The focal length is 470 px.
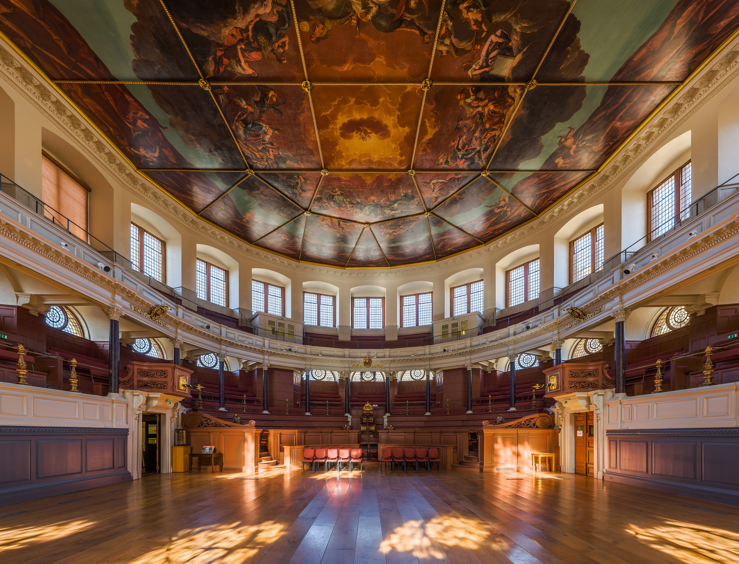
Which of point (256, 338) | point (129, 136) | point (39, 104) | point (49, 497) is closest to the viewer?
point (49, 497)

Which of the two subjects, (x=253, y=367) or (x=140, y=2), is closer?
(x=140, y=2)

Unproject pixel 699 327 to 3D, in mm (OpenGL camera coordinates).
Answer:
(9345, -1286, -13382)

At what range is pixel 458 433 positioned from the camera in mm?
18611

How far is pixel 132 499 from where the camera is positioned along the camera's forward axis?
30.9ft

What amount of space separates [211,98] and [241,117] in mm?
1127

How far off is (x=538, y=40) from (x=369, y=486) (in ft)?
38.2

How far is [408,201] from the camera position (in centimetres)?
2012

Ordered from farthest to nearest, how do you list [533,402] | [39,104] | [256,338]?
[256,338], [533,402], [39,104]

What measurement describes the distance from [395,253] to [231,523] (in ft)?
65.0

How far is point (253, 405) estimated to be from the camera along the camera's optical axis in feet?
74.4

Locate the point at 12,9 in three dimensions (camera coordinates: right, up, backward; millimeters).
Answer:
(-7882, 6025, -10433)

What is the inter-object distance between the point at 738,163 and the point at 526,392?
12.2m

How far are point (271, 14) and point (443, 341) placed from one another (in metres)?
18.3

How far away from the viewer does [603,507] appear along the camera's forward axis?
829 centimetres

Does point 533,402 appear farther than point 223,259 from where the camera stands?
No

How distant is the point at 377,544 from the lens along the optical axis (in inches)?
223

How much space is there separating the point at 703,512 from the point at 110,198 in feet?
58.5

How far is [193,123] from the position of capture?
572 inches

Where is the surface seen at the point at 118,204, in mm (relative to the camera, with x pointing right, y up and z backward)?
(-8719, 2705, -16398)

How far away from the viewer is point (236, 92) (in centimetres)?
1344

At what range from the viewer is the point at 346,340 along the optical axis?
2741cm

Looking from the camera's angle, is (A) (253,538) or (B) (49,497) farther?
(B) (49,497)
